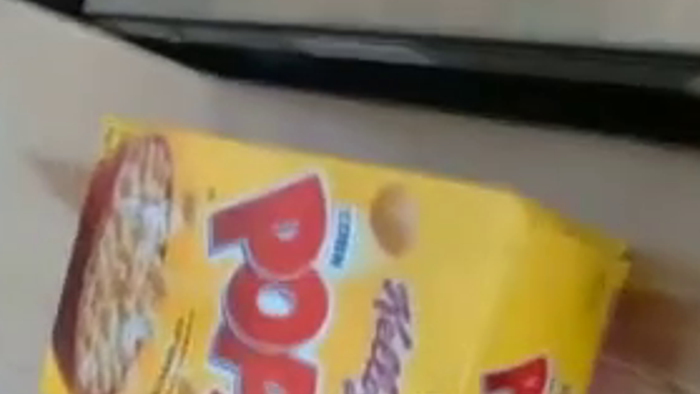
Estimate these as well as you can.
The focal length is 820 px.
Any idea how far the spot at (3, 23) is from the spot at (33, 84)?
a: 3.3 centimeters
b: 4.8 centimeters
b: 4.8 centimeters
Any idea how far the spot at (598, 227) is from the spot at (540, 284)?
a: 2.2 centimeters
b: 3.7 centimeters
b: 3.7 centimeters
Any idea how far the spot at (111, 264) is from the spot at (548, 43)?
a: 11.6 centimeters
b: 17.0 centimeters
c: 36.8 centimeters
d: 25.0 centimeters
a: 11.6 centimeters
